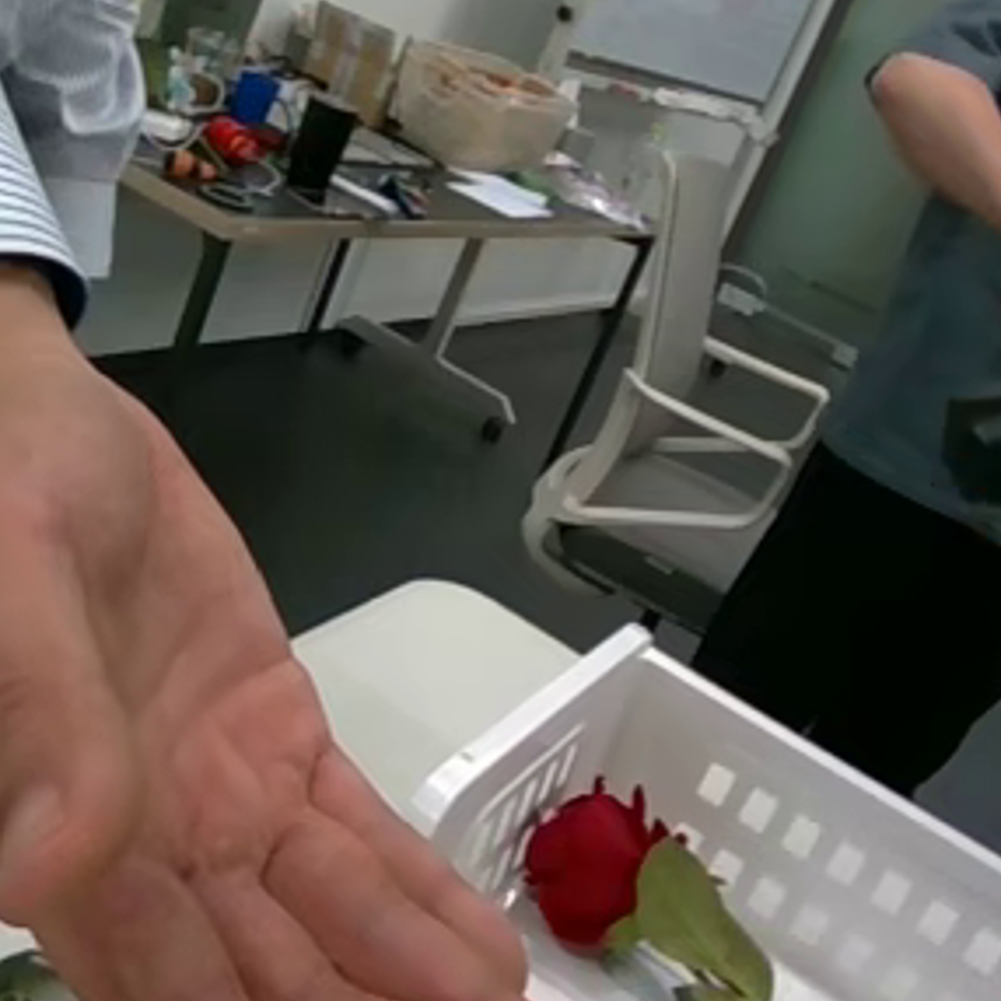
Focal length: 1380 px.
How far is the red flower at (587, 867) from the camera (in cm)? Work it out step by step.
Physical size ≈ 6.9 cm
Edges: (543, 912), (645, 810)
Apparent size = √((645 - 543)² + (912 - 810)²) = 144 px
Depth = focal length · physical size / apparent size = 1380 · 6.9 / 144 = 66.1 cm
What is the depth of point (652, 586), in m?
1.98
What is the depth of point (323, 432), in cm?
319.9
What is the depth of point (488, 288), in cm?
416.1
